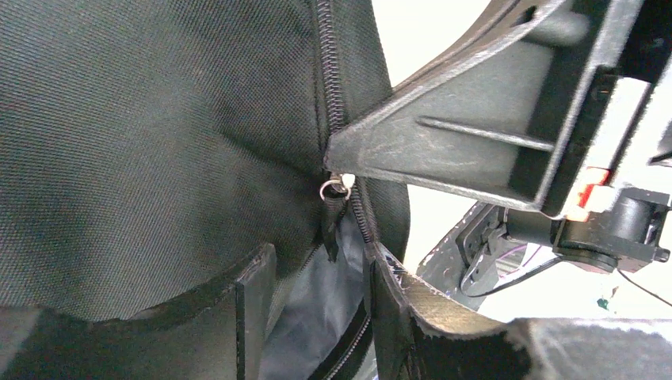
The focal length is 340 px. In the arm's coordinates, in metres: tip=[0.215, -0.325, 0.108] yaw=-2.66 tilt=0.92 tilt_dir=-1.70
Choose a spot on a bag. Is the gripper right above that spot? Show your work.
Bag: at (181, 253)
Going straight down, the gripper lands at: (280, 233)
Offset right in the picture ≈ -0.048 m
Offset up in the picture ≈ -0.003 m
Picture right, in the arm's axes = (cos(yaw), sin(yaw)) = (cos(-2.66), sin(-2.66)) = (-0.886, -0.463)
Picture up, in the arm's axes = (-sin(yaw), cos(yaw)) = (0.463, -0.886)
Move = offset right × picture right + offset up × picture up = -0.048 × (-0.886, -0.463) + (-0.003) × (0.463, -0.886) = (0.041, 0.025) m
New position = tip + move = (0.215, -0.325) + (0.041, 0.025) = (0.256, -0.300) m
Distance to move = √(0.041² + 0.025²) = 0.048 m
Lined up (within 0.02 m)? 0.048 ≥ 0.02, so no
